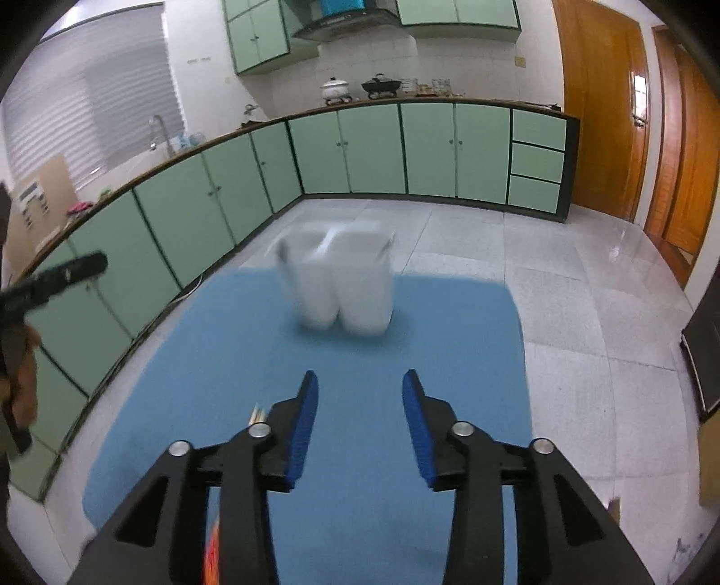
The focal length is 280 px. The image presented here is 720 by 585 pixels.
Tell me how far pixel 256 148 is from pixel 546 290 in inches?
78.91

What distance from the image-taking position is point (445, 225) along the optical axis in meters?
1.60

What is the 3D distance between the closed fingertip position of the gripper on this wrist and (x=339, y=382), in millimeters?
200

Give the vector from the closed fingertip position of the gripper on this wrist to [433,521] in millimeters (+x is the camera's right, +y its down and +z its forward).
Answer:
(65, 160, 60)

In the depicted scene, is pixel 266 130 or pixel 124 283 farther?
pixel 266 130

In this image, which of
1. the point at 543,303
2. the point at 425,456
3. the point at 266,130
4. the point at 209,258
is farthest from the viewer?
the point at 266,130

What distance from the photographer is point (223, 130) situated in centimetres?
180.7

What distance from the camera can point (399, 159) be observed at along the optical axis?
1.74 metres

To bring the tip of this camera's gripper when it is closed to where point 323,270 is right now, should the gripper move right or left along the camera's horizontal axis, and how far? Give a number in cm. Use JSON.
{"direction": "left", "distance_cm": 4.4}

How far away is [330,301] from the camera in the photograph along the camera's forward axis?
0.36m

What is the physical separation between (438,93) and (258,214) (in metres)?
1.53

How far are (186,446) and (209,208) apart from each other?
5.725ft

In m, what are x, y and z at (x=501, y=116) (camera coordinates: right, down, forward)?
(0.868, -1.167, 1.230)

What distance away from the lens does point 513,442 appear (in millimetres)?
231

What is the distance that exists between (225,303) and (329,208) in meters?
1.74

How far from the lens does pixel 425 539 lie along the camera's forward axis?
0.18 m

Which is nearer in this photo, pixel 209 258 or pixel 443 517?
pixel 443 517

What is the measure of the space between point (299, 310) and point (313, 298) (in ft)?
0.13

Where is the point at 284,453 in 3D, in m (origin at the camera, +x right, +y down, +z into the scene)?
(-0.022, 0.042, 0.069)

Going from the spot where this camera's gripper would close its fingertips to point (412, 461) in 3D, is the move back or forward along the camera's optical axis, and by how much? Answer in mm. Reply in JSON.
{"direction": "forward", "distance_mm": 110}

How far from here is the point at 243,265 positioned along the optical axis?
158.5 cm

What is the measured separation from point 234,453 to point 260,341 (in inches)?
13.36

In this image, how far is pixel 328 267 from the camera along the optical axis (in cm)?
30.6

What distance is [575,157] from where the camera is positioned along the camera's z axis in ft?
3.79

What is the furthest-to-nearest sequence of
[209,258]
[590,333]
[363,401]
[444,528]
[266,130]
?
[266,130] → [209,258] → [590,333] → [363,401] → [444,528]

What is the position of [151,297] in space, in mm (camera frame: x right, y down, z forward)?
(-1149, -52, 1203)
